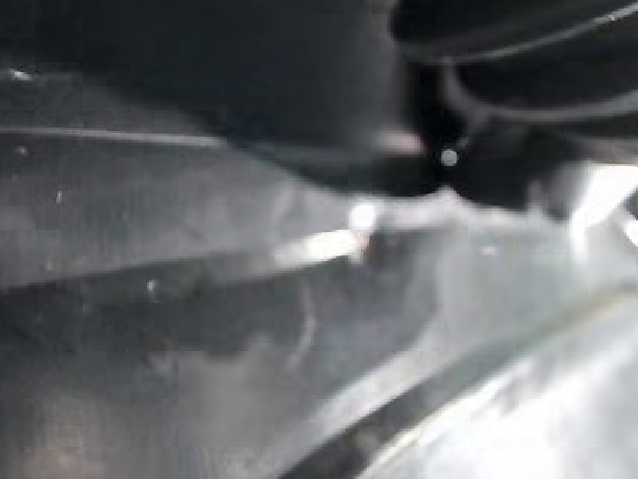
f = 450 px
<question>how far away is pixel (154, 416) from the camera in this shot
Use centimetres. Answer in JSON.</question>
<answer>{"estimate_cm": 7.8}</answer>
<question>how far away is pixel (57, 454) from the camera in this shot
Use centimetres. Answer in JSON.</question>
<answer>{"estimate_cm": 6.8}</answer>
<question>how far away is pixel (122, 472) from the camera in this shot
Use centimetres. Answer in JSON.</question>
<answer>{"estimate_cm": 7.2}</answer>
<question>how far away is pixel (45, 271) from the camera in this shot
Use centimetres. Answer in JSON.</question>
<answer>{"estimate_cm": 7.6}</answer>
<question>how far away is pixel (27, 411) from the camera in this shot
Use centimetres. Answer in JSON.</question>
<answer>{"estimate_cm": 6.8}</answer>
